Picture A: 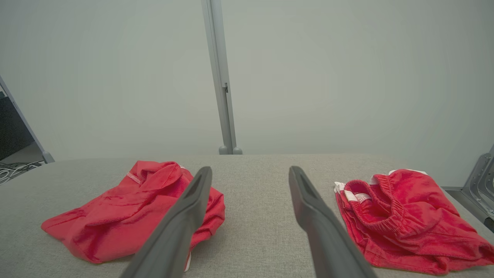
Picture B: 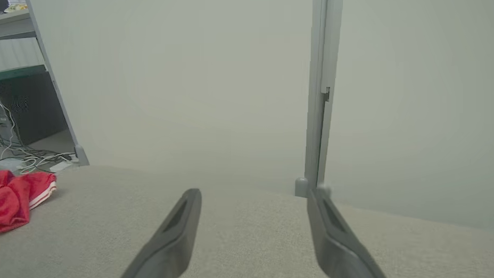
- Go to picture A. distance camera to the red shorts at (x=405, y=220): 216 millimeters.
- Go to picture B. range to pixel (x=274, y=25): 665 millimeters.
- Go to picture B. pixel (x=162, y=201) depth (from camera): 445 millimeters.
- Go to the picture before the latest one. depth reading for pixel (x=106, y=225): 249 millimeters.
